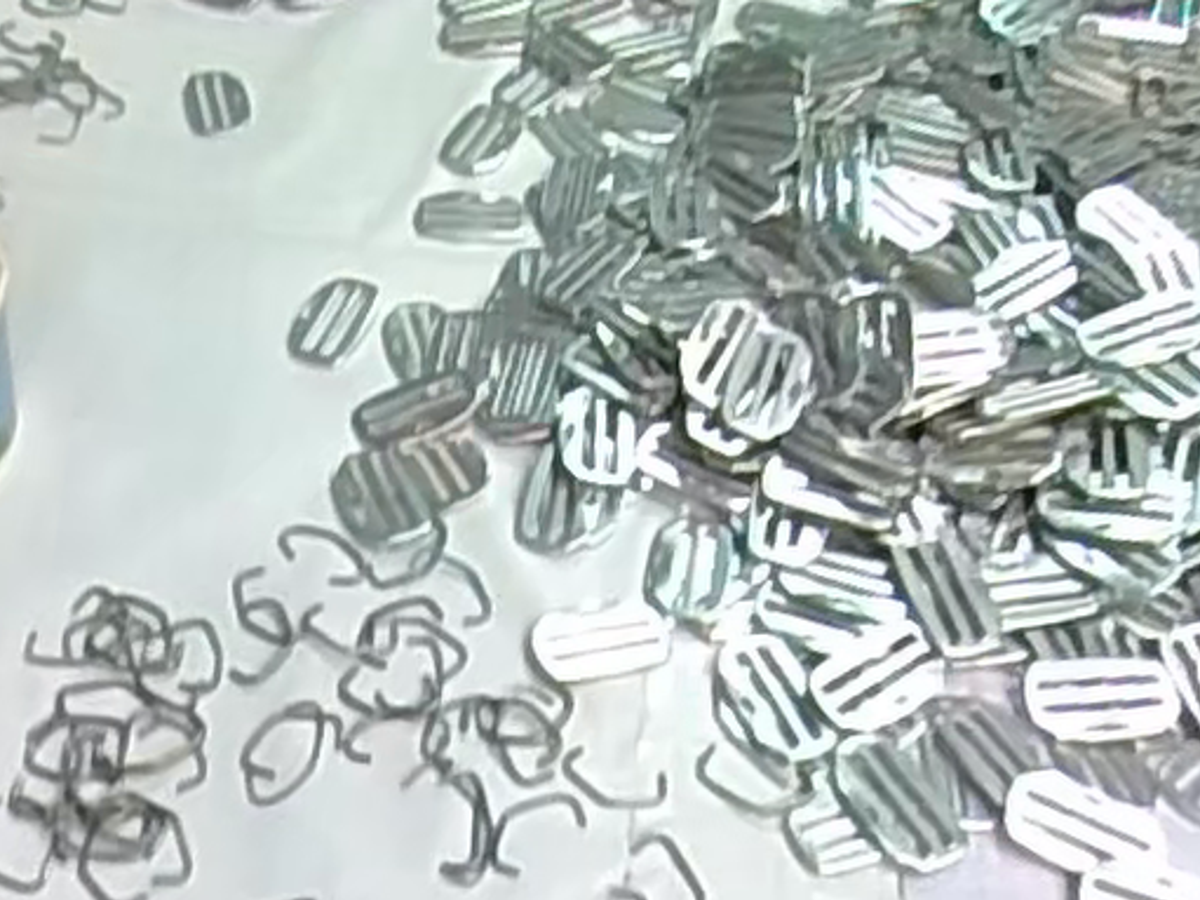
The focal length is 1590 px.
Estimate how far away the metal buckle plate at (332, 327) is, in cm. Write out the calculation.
Edges: (350, 277), (309, 365)
True size ≈ 3.9 cm
Size in pixels = √((350 - 309)² + (365 - 277)²) = 97 px
Distance from the camera = focal length × true size / size in pixels = 1590 × 3.9 / 97 = 63.9 cm
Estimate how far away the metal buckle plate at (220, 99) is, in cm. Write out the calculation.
Edges: (181, 104), (251, 104)
True size ≈ 3.2 cm
Size in pixels = 251 - 181 = 70 px
Distance from the camera = focal length × true size / size in pixels = 1590 × 3.2 / 70 = 72.7 cm
